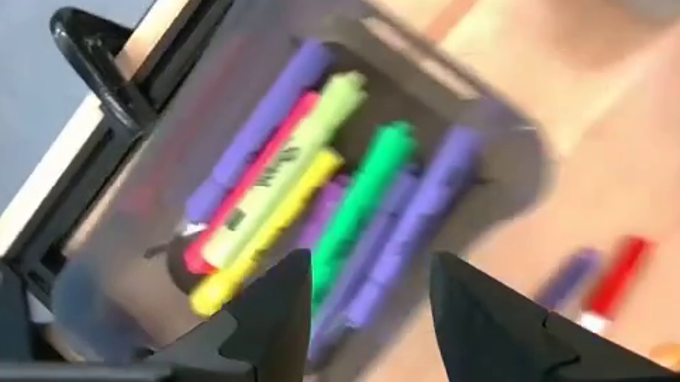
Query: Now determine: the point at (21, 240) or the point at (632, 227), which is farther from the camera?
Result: the point at (21, 240)
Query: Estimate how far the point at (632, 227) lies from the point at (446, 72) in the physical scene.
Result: approximately 0.123 meters
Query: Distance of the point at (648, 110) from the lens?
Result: approximately 0.226 meters
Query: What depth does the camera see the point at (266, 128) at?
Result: approximately 0.236 meters
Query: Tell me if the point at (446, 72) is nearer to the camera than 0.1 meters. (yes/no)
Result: no
